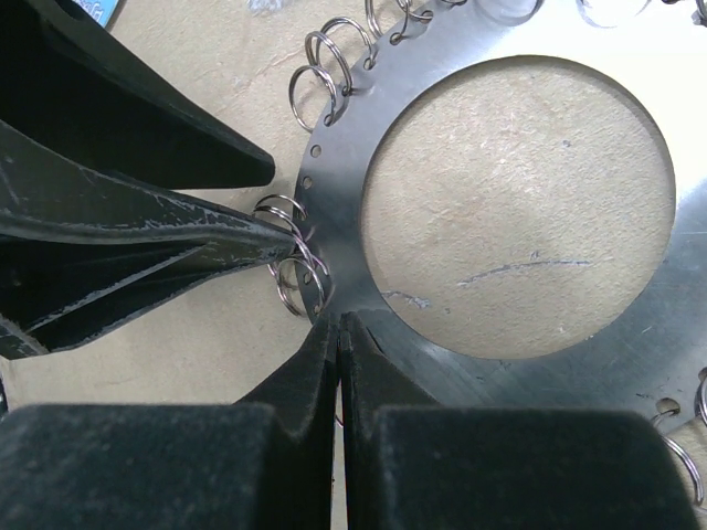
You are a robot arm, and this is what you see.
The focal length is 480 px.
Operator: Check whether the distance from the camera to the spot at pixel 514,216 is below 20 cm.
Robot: Yes
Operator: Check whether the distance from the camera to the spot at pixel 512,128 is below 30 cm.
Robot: Yes
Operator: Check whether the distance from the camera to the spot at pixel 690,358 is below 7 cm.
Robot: No
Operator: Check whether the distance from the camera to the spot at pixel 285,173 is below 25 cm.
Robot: Yes
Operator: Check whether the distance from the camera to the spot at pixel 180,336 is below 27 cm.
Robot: Yes
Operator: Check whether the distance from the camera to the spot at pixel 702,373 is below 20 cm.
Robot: Yes
